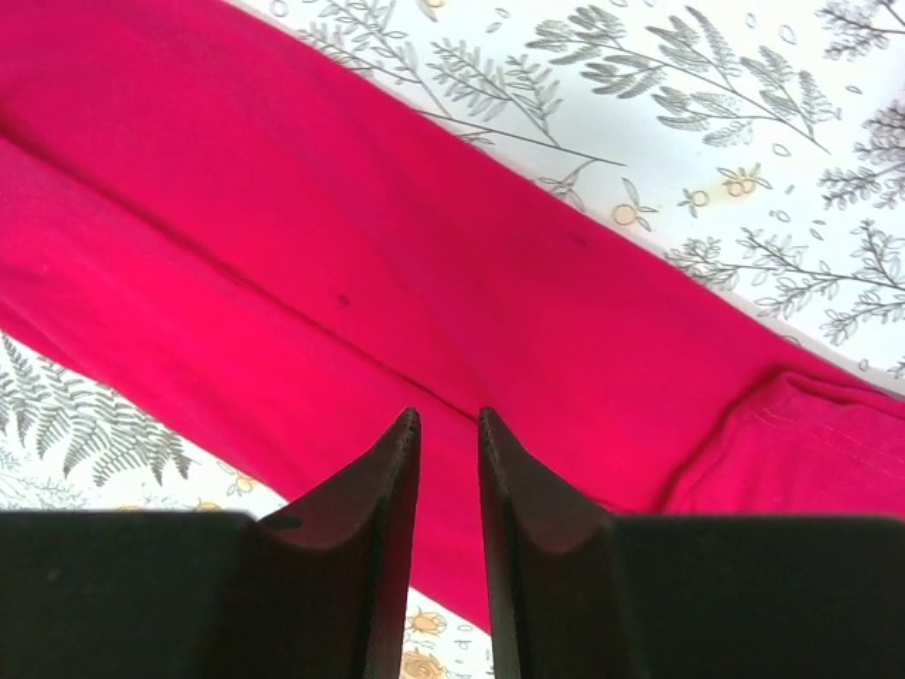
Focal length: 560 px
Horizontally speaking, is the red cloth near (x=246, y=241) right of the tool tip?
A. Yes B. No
B. No
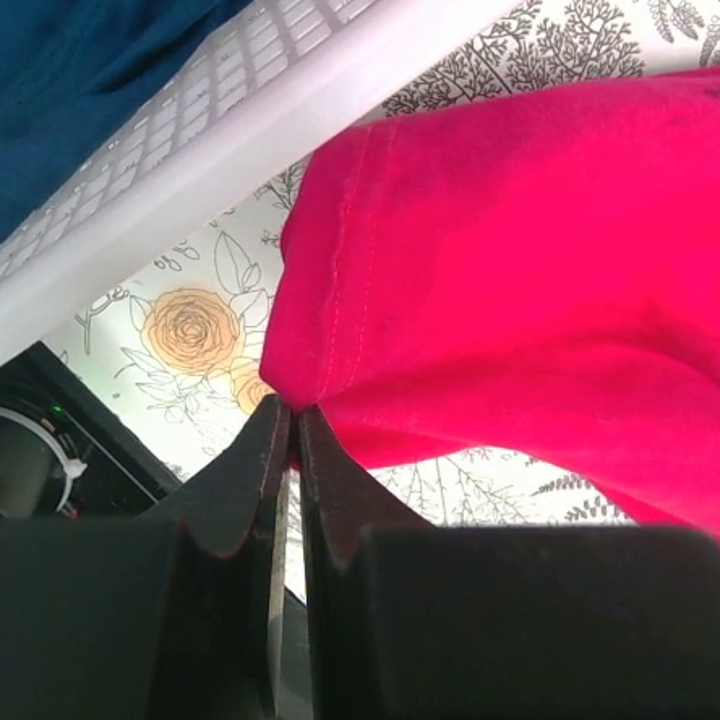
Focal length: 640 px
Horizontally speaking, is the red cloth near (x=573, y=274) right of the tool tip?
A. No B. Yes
B. Yes
